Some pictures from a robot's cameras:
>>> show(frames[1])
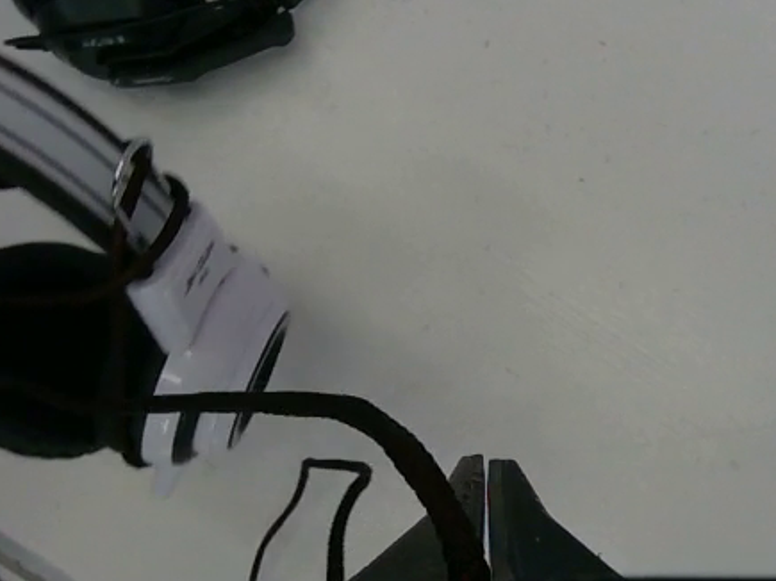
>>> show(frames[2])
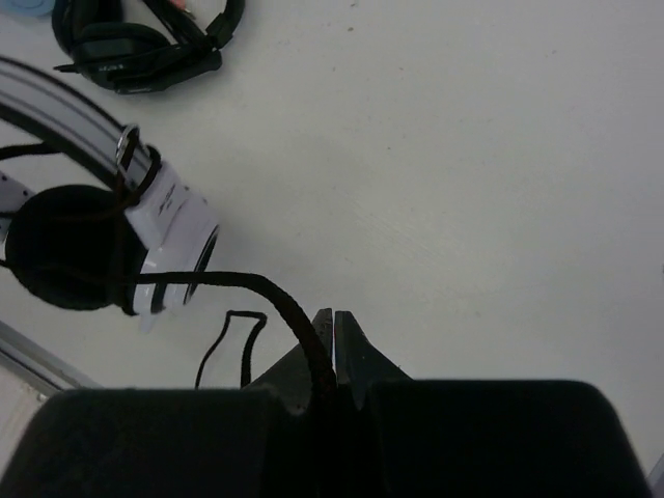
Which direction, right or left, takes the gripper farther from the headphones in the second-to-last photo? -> right
